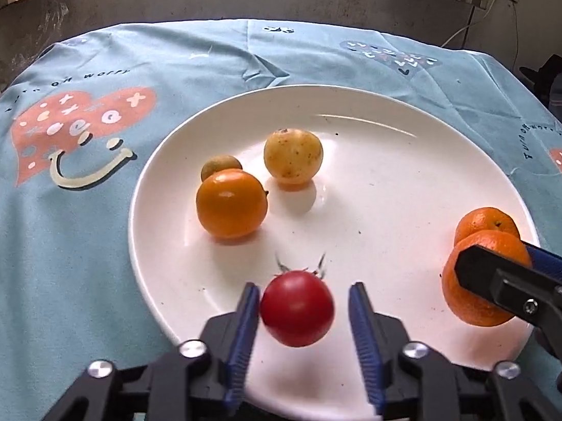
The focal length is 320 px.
Q: In camera-relative terms, what left/right, up/down and forward/back movement carries the red tomato seen at [298, 308] to the position of the white plate seen at [405, 172]?
A. 8.2 centimeters to the left, 6.5 centimeters up and 12.5 centimeters forward
B. 8.2 centimeters to the right, 6.5 centimeters down and 12.5 centimeters forward
C. 8.2 centimeters to the left, 6.5 centimeters down and 12.5 centimeters forward
D. 8.2 centimeters to the right, 6.5 centimeters up and 12.5 centimeters forward
A: D
Q: From what you can see, is the red tomato seen at [298, 308] too wide to fit between fingers opened to 5 centimeters?
A. No
B. Yes
A: A
